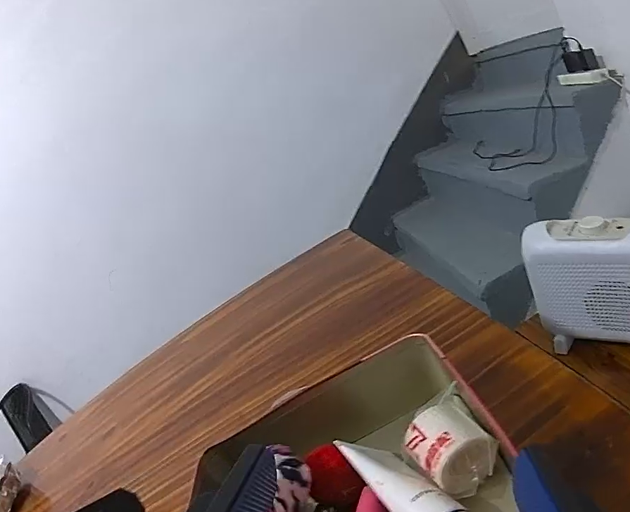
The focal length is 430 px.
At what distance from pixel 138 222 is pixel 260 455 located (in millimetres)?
1878

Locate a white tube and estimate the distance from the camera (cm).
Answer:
(412,504), 17.5 cm

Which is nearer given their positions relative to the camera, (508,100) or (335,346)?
(335,346)

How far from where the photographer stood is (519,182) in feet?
3.559

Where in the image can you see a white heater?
(603, 282)

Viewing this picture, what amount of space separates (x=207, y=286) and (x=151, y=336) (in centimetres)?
37.0

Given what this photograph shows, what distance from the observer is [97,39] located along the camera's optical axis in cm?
155.4

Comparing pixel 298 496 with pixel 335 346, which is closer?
pixel 298 496

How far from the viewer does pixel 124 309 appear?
188.3cm

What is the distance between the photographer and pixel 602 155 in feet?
3.280

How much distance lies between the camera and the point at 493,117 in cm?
142.6

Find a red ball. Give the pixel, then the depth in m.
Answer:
(332, 471), 0.221 m

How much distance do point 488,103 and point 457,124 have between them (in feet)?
0.997

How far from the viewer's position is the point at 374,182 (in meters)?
1.889

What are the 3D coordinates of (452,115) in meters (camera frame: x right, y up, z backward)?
(0.567, 0.635, -1.761)

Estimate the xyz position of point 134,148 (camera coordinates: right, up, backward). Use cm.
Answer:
(-77.9, 48.1, -171.7)

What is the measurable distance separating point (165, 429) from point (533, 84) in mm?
1493

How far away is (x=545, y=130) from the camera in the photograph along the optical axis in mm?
1138

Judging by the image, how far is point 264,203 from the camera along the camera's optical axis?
1.855 m

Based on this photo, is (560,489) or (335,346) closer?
(560,489)
